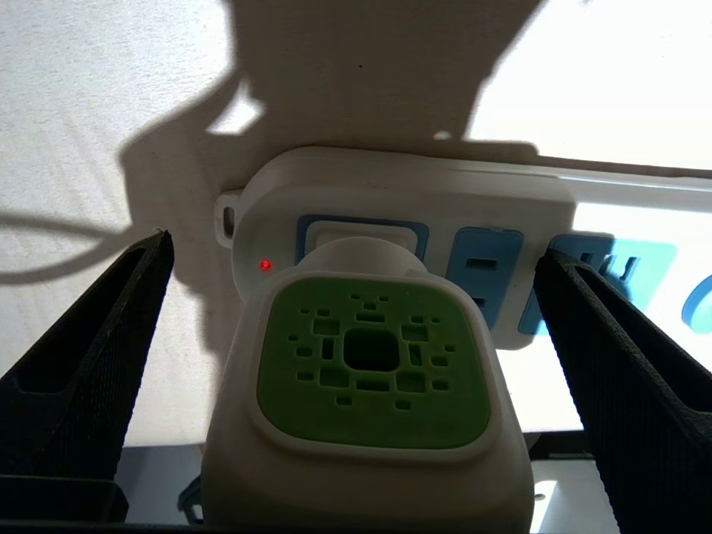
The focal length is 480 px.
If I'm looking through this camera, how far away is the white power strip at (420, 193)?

Its depth is about 13.6 centimetres.

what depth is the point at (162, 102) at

Roughly 14.4 centimetres.

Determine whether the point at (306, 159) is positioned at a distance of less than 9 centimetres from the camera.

No.

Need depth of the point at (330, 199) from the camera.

That's 13.5 centimetres.

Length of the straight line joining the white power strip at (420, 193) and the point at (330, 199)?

Roughly 2.5 centimetres in a straight line.

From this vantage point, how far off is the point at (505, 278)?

Close to 15.4 centimetres.

